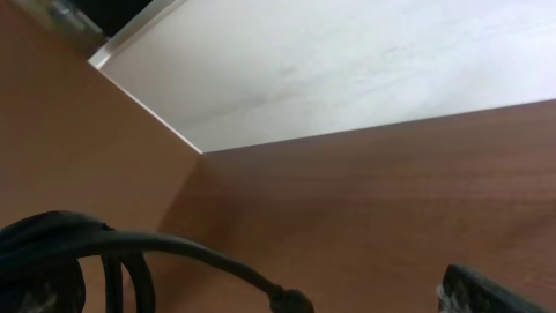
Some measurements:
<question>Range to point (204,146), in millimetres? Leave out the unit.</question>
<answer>1060</answer>
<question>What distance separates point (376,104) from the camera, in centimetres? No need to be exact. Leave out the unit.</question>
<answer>63</answer>
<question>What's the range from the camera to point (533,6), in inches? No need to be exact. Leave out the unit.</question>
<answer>16</answer>
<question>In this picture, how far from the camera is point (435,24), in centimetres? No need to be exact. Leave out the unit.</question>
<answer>47</answer>
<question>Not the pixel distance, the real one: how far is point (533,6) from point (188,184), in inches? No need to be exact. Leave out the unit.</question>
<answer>34</answer>
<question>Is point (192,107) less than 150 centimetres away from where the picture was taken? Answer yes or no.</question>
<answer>Yes.</answer>
